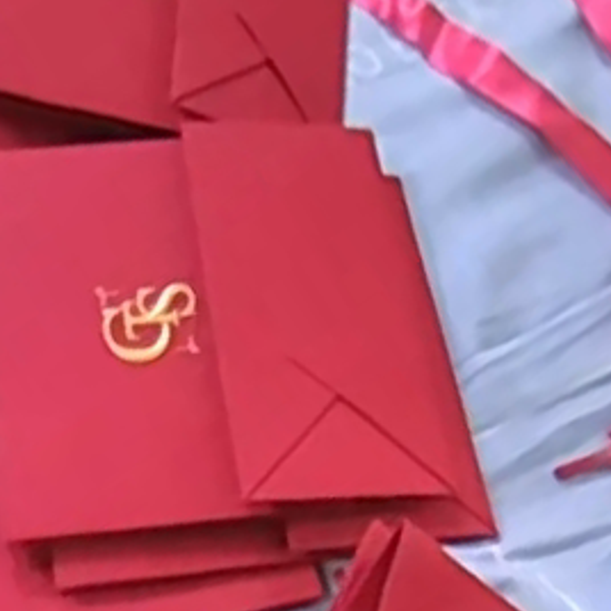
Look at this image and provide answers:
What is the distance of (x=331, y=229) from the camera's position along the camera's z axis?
446mm

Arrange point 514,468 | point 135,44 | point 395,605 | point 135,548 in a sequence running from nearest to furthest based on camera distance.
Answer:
point 395,605 → point 135,548 → point 514,468 → point 135,44

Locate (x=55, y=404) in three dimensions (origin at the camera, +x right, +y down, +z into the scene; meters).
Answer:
(-0.078, 0.031, 0.409)

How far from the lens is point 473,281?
18.29 inches

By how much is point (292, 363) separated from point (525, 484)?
3.39 inches

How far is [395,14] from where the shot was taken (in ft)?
1.730

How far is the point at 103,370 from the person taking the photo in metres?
0.417

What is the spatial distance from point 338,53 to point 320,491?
7.58 inches

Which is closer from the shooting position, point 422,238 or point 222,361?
point 222,361

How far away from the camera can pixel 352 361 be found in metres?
0.423

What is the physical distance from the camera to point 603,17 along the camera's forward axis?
0.527m

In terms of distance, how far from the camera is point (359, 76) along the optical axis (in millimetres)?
514

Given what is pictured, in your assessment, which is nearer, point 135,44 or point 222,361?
point 222,361

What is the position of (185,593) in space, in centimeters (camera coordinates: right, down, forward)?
(-3.6, 8.7, 39.5)

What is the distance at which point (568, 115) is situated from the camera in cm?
49.9

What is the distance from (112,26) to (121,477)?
0.572ft

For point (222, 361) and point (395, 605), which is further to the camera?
point (222, 361)

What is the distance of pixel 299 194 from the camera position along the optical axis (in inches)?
17.76

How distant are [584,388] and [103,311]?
0.529ft

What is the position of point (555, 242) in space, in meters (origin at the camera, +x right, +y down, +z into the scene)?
(0.088, -0.022, 0.478)

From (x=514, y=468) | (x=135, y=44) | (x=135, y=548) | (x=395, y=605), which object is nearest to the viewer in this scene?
(x=395, y=605)

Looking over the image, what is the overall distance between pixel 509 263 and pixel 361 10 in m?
0.126

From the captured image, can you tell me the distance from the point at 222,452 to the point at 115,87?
0.467 ft
